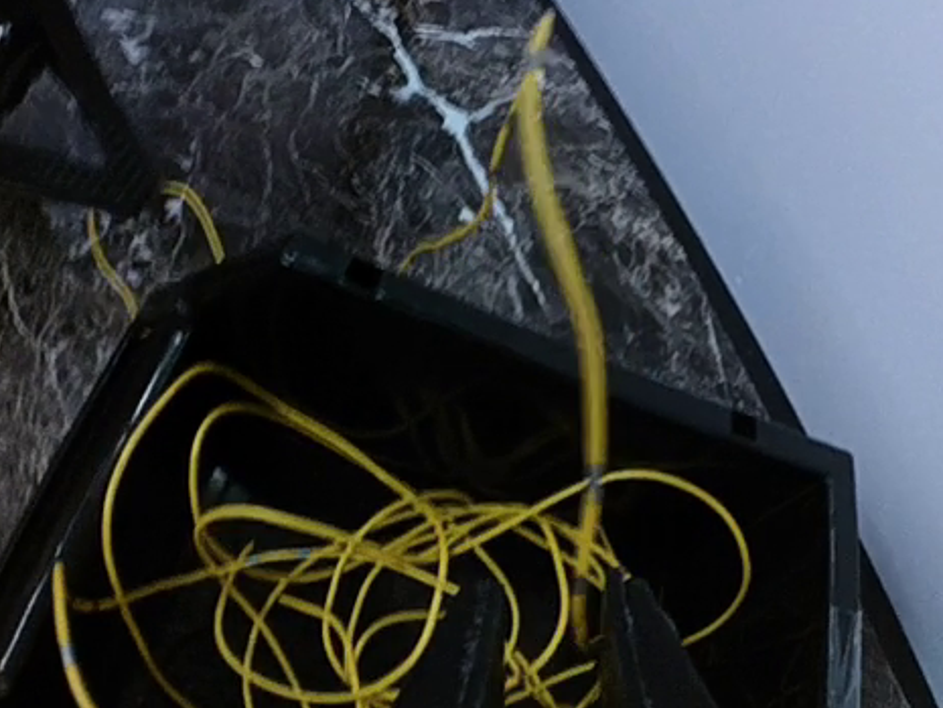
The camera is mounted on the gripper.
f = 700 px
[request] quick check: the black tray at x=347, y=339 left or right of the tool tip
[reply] Left
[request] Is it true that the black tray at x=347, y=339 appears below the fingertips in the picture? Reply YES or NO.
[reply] NO
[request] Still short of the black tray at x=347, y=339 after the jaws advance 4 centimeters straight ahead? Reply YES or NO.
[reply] YES
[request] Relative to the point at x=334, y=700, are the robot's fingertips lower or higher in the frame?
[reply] Higher
